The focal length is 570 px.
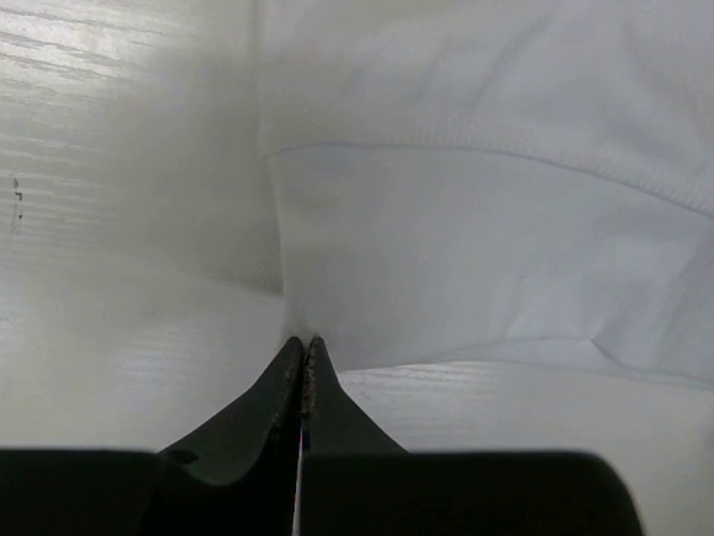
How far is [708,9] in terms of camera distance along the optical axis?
0.208 metres

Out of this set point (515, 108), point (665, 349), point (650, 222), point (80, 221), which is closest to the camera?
point (80, 221)

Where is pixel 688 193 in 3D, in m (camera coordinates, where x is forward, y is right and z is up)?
(0.224, 0.126, 0.028)

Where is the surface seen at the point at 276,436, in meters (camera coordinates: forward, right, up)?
(0.082, -0.012, -0.025)

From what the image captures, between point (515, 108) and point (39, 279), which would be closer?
point (39, 279)

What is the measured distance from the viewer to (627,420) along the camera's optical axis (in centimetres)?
26.5

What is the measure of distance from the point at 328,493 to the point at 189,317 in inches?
6.34

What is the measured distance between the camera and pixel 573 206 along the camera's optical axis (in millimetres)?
215

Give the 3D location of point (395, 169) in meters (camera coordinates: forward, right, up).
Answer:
(0.192, 0.013, 0.033)

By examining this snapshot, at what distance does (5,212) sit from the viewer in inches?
6.23

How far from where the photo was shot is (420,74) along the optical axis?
7.20 inches

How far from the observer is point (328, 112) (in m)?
0.179

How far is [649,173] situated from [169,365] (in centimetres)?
18.6

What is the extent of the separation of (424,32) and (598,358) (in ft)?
0.501

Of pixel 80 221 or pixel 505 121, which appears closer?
pixel 80 221

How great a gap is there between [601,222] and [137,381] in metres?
0.177

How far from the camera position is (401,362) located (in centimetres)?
21.5

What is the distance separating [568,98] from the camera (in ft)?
0.653

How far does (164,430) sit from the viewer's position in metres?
0.192

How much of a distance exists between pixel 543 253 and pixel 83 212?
161mm

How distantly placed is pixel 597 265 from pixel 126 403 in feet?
0.595

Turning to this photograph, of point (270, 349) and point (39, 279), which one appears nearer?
point (39, 279)

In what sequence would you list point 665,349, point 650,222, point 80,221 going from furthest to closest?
1. point 665,349
2. point 650,222
3. point 80,221
